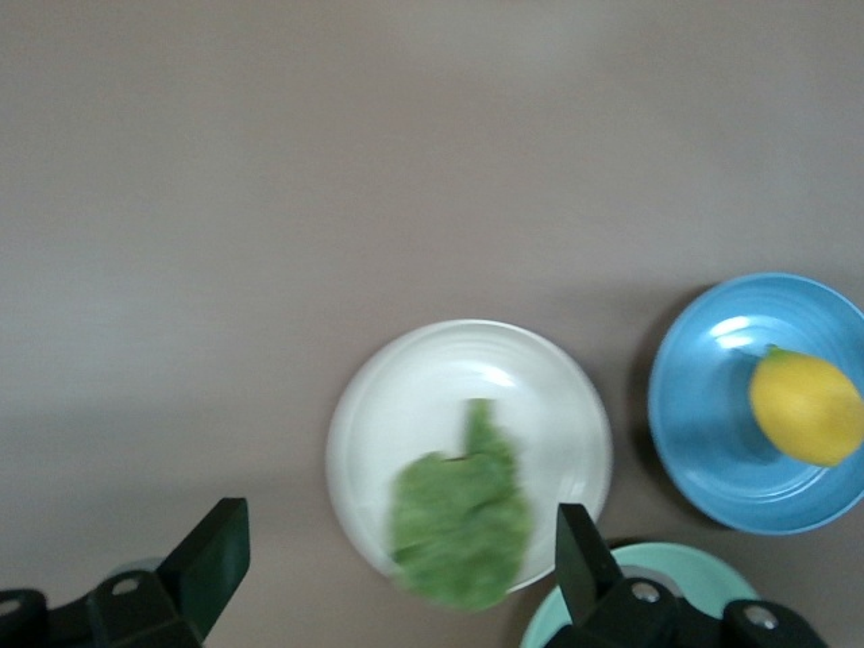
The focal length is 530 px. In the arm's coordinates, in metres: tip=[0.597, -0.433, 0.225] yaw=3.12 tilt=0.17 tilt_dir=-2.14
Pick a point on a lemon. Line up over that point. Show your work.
Lemon: at (807, 408)
Spot straight below the gripper: (396, 432)
Offset right in the image ≈ 0.266 m
Offset up in the image ≈ 0.017 m
Image right, in the arm's axes = (cos(yaw), sin(yaw)) = (cos(3.12), sin(3.12)) = (-1.000, 0.022)
Image up, in the arm's axes = (-sin(yaw), cos(yaw)) = (-0.022, -1.000)
Move = offset right × image right + offset up × image up = 0.266 × (-1.000, 0.022) + 0.017 × (-0.022, -1.000) = (-0.266, -0.011) m
Target = tip + move = (0.597, -0.433) + (-0.266, -0.011) = (0.331, -0.444) m
Distance to move = √((-0.266)² + (-0.011)²) = 0.266 m
Already lined up (within 0.02 m)? 0.266 ≥ 0.02, so no
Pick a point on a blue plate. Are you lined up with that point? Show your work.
Blue plate: at (716, 452)
Spot straight below the gripper: (396, 432)
Offset right in the image ≈ 0.245 m
Offset up in the image ≈ -0.023 m
Image right, in the arm's axes = (cos(yaw), sin(yaw)) = (cos(3.12), sin(3.12)) = (-1.000, 0.022)
Image up, in the arm's axes = (-sin(yaw), cos(yaw)) = (-0.022, -1.000)
Move = offset right × image right + offset up × image up = 0.245 × (-1.000, 0.022) + (-0.023) × (-0.022, -1.000) = (-0.244, 0.028) m
Target = tip + move = (0.597, -0.433) + (-0.244, 0.028) = (0.353, -0.405) m
Distance to move = √((-0.244)² + 0.028²) = 0.246 m
Lined up (within 0.02 m)? 0.246 ≥ 0.02, so no
